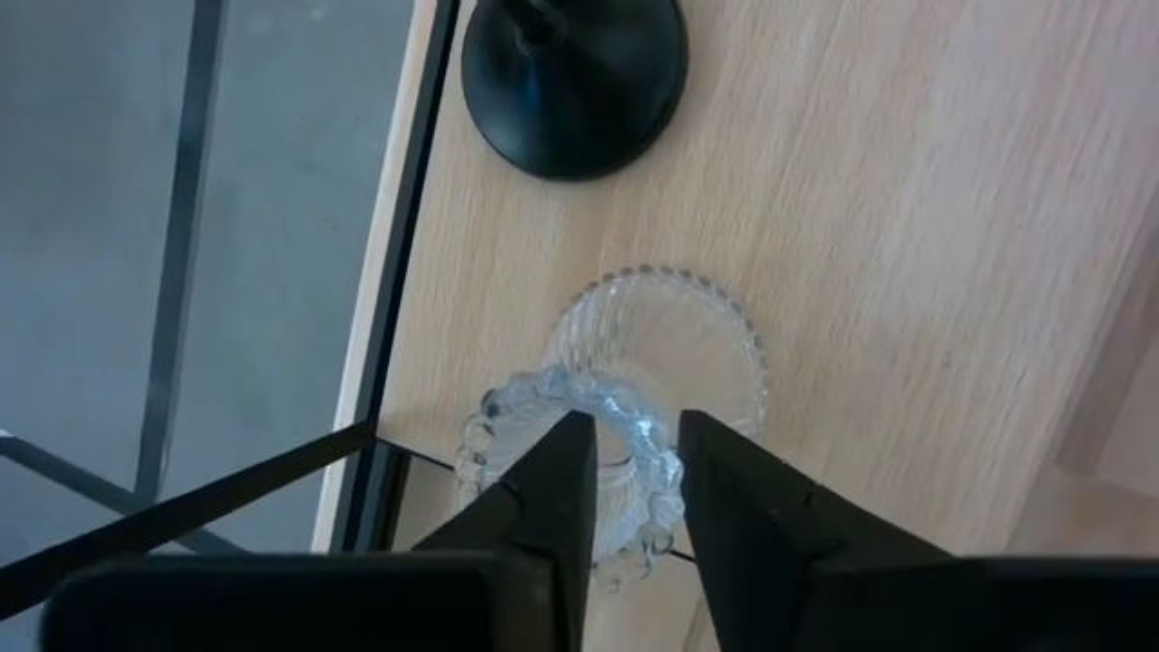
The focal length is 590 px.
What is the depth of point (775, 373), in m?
0.17
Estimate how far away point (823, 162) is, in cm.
16.1
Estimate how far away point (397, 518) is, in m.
0.26
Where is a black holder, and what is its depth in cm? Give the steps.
Position in the image: (573, 62)
Edges: (464, 90), (681, 90)
Size in pixels = 681 − 464 = 217 px
Physical size ≈ 6.4 cm
Distance = focal length × physical size ÷ size in pixels = 590 × 6.4 ÷ 217 = 17.4 cm
